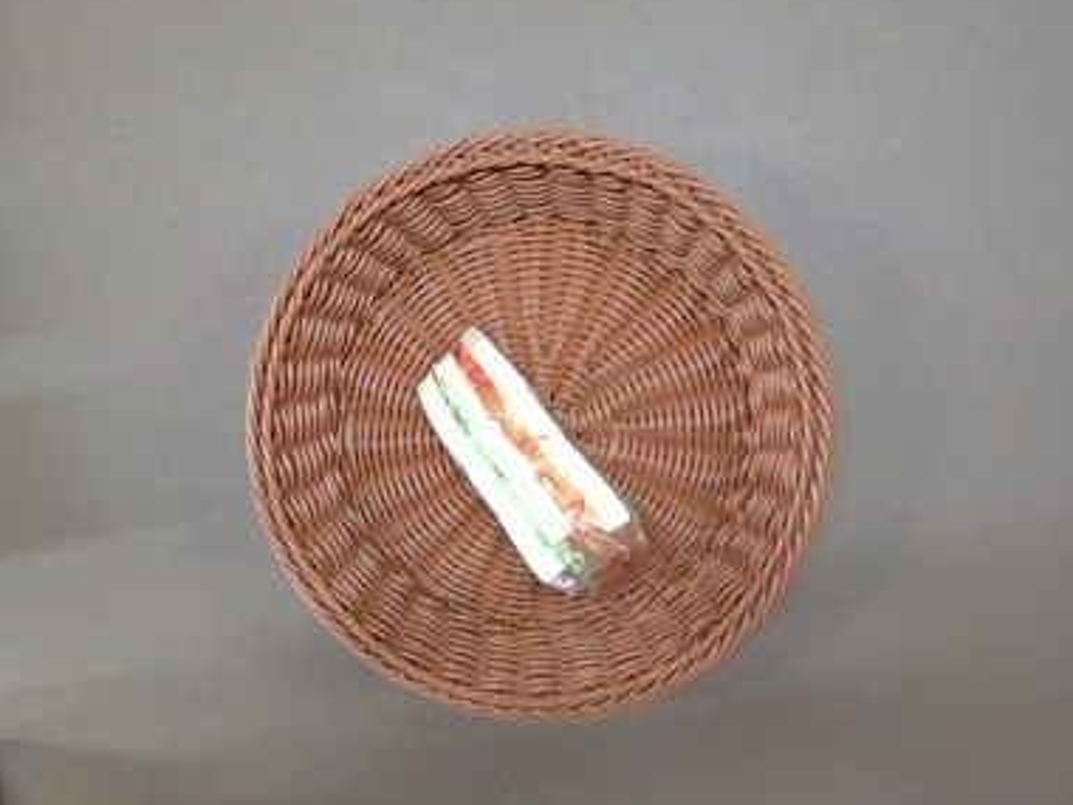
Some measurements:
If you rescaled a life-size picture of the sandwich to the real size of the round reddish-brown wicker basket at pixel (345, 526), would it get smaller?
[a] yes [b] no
[b] no
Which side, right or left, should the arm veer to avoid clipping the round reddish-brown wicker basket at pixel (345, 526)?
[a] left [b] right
[b] right
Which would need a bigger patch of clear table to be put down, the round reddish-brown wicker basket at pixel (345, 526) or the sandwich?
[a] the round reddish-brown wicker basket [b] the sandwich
[a] the round reddish-brown wicker basket
